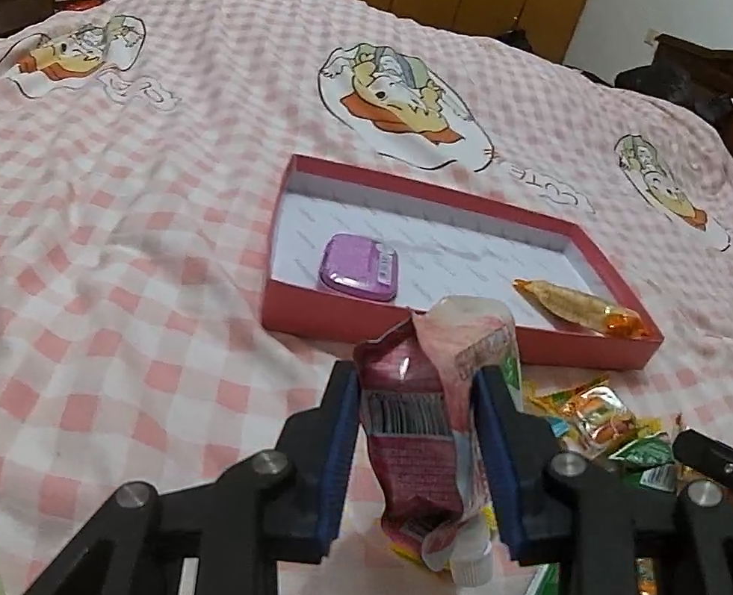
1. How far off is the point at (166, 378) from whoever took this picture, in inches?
7.8 in
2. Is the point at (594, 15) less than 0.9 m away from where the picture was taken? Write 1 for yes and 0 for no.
0
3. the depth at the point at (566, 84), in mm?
801 mm
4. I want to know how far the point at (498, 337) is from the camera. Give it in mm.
113 mm
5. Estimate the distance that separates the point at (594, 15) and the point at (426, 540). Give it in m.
3.097 m
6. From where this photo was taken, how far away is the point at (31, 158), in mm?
300 mm
